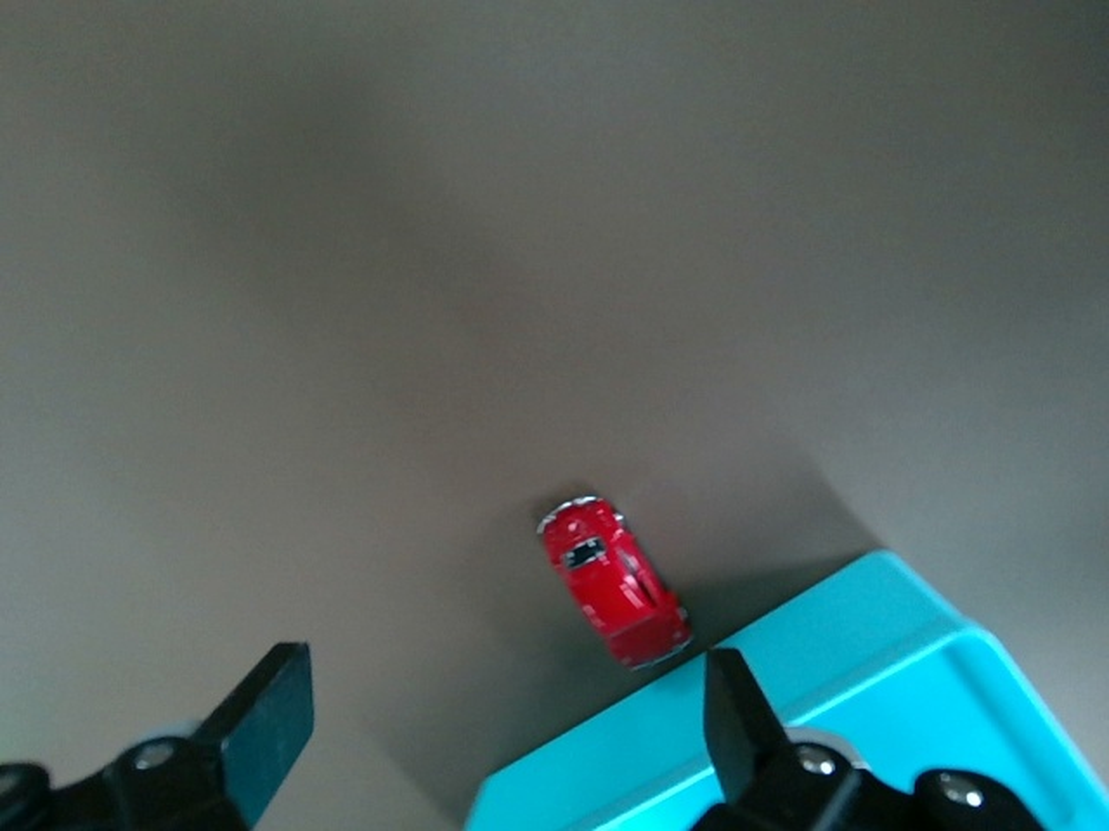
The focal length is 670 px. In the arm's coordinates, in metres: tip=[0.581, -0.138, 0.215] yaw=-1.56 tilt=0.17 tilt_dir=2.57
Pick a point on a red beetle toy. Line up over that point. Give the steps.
Red beetle toy: pixel (642, 618)
Where the gripper would land: (572, 424)
Offset right in the image: about 0.040 m
Offset up in the image: about -0.103 m
Image right, in the arm's axes = (cos(yaw), sin(yaw)) = (cos(-1.56), sin(-1.56)) = (0.011, -1.000)
Image up, in the arm's axes = (-sin(yaw), cos(yaw)) = (1.000, 0.011)
Move = offset right * image right + offset up * image up = 0.040 * (0.011, -1.000) + (-0.103) * (1.000, 0.011) = (-0.103, -0.041) m
Goal = tip + move = (0.581, -0.138) + (-0.103, -0.041) = (0.478, -0.179) m
Length of the move = sqrt((-0.103)^2 + (-0.041)^2) = 0.111 m
Lined up before moving (within 0.02 m)? 0.111 >= 0.02, so no
